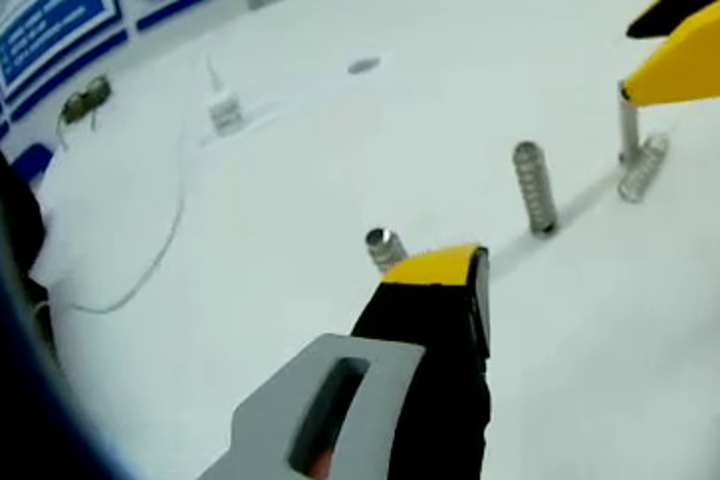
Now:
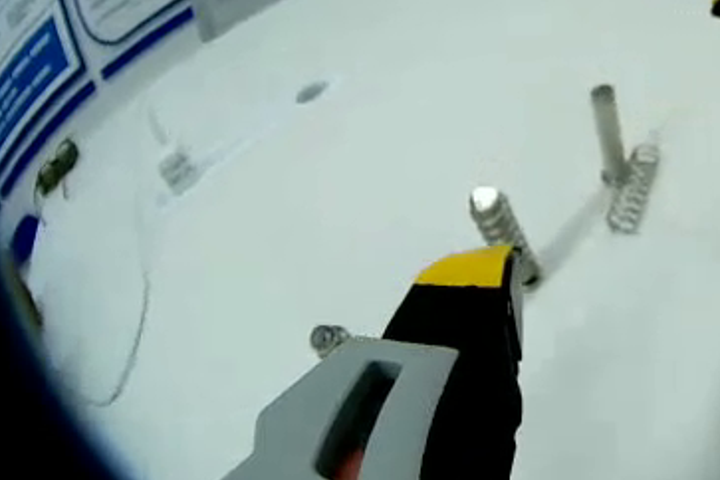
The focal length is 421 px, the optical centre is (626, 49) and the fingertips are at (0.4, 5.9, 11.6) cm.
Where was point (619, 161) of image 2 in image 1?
[634, 146]
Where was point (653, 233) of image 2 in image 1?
[655, 204]
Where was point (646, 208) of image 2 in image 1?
[652, 185]
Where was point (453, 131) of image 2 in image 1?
[493, 110]
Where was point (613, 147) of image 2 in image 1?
[630, 135]
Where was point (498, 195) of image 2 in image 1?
[536, 149]
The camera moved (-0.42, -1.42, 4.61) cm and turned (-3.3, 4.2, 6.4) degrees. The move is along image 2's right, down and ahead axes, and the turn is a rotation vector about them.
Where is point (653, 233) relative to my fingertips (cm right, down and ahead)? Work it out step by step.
Match in image 1: (655, 204)
Lens distortion: small
Corrected for the turn = (655, 204) rotated by (3.3, -4.2, -6.4) degrees = (639, 174)
Parallax in y = 174 - 233 = -59 px
Pixels from centre = 174 - 49 = 125 px
Depth = (focal length * move down - pixels from centre * move ahead) / parallax = (421 * (-1.42) - 125 * 4.61) / (-59) = (-597.82 - 576.25) / (-59) = -1174.07 / (-59) = 19.9 cm
Right of the camera: about 1.4 cm
Down from the camera: about 9.3 cm
Offset = (right, down, depth) - fingertips = (1.4, 9.3, 19.9) - (0.4, 5.9, 11.6) = (1.0, 3.4, 8.3) cm
If I closed now, would that point be between the fingertips? no
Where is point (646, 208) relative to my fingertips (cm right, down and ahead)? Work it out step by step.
Match in image 1: (652, 185)
Lens distortion: small
Corrected for the turn = (652, 185) rotated by (3.3, -4.2, -6.4) degrees = (634, 156)
Parallax in y = 156 - 208 = -52 px
Pixels from centre = 156 - 49 = 107 px
Depth = (focal length * move down - pixels from centre * move ahead) / parallax = (421 * (-1.42) - 107 * 4.61) / (-52) = (-597.82 - 493.27) / (-52) = -1091.09 / (-52) = 21.0 cm
Right of the camera: about 1.1 cm
Down from the camera: about 8.4 cm
Offset = (right, down, depth) - fingertips = (1.1, 8.4, 21.0) - (0.4, 5.9, 11.6) = (0.7, 2.5, 9.4) cm
If I closed now, would that point be between the fingertips? no
